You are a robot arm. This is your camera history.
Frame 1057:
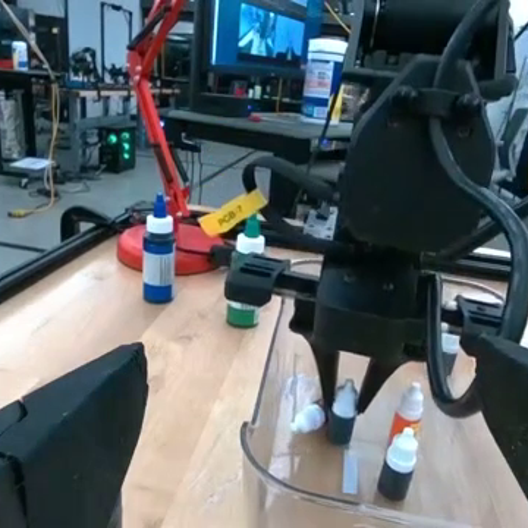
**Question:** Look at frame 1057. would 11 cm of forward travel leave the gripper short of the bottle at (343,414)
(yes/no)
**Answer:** Yes

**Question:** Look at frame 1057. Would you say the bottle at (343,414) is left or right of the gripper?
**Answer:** right

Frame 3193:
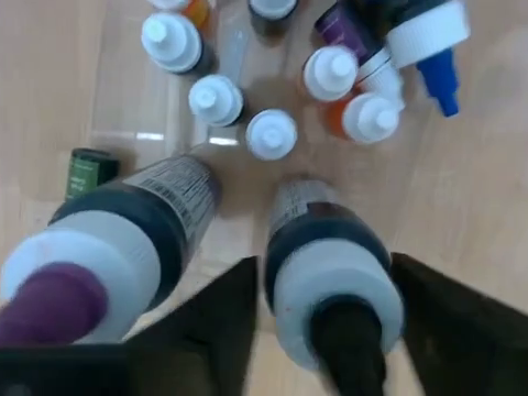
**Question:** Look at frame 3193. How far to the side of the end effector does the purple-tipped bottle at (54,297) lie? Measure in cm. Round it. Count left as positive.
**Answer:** 6

